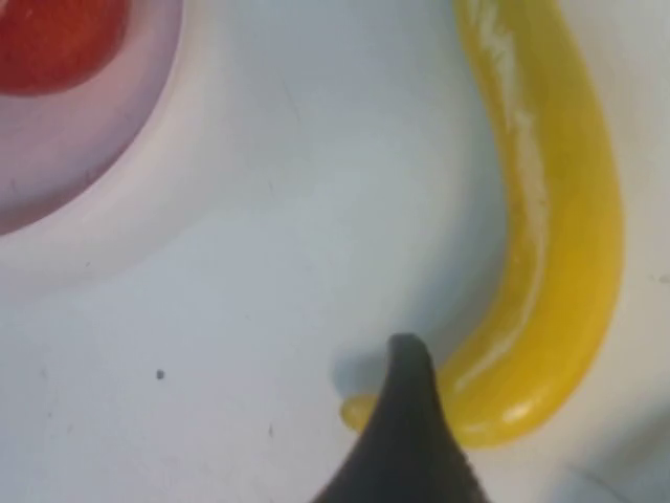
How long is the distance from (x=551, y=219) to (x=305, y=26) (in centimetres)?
13.2

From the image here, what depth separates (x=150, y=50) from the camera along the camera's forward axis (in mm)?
271

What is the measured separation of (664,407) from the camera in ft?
0.754

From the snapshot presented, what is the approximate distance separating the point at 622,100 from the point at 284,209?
13.8 cm

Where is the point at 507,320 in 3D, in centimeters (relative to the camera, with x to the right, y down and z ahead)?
(5.9, 1.9, 21.6)

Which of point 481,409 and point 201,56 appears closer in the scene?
point 481,409

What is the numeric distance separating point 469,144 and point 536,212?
5.0 centimetres

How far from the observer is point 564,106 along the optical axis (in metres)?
0.218

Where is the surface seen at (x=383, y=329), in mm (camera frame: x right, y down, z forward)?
(20, 25, 246)

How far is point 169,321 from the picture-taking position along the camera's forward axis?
256 mm

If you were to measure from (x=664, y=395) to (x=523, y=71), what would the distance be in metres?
0.126

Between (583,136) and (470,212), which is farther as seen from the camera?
(470,212)

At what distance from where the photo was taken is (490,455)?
235mm

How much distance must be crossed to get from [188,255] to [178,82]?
2.89 inches

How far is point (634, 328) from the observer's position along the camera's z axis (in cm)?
23.5

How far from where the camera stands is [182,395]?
25.2 cm

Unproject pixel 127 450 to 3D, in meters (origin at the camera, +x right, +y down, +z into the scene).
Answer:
(-0.081, 0.073, 0.251)

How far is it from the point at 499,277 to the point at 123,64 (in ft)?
0.590

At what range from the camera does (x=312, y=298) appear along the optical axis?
0.822ft

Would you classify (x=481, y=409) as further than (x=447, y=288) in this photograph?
No

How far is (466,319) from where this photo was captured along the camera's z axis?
242mm
